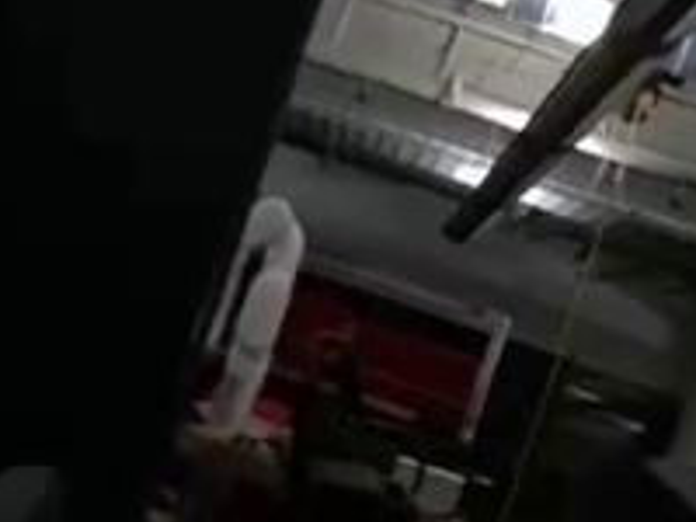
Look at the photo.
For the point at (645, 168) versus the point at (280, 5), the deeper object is the point at (645, 168).
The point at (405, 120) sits 4.8m from the camera.
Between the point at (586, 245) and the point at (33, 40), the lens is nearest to the point at (33, 40).
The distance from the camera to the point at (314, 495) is 0.6m.
